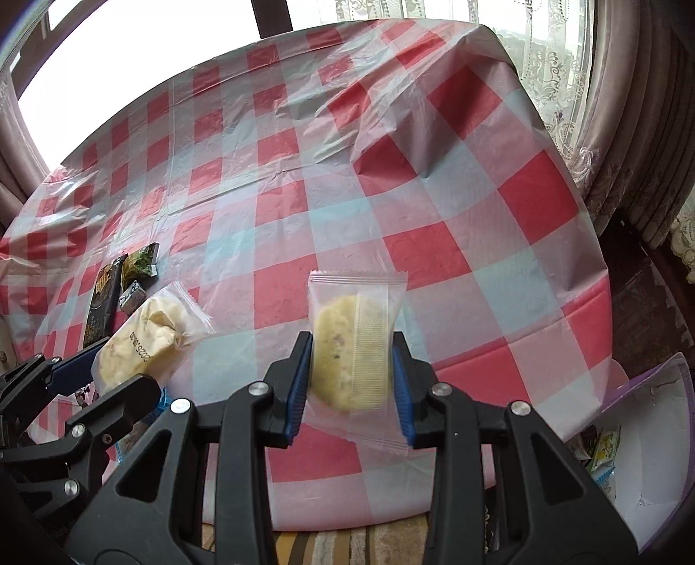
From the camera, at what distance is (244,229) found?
251 millimetres

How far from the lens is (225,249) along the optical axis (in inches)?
9.42

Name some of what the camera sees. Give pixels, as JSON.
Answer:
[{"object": "white-and-purple box", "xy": [643, 439]}]

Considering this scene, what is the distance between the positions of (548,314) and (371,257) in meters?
0.147

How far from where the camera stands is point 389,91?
0.233 m

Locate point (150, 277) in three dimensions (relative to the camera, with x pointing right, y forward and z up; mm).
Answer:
(-218, 231, -8)

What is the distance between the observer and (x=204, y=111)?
34.7cm

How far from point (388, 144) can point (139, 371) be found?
0.885ft

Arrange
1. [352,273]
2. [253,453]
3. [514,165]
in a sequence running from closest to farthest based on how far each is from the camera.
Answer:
[253,453] → [352,273] → [514,165]

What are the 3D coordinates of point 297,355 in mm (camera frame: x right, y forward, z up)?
(-21, 100, -33)

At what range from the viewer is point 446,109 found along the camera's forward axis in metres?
0.200

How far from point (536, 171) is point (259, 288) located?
23.9cm

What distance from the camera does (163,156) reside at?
0.346 meters

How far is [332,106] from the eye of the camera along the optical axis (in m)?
0.299

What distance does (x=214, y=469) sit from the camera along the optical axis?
0.125m

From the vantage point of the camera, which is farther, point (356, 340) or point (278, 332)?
point (278, 332)

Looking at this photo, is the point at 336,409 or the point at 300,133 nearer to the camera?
the point at 336,409

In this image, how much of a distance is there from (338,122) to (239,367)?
0.286 meters
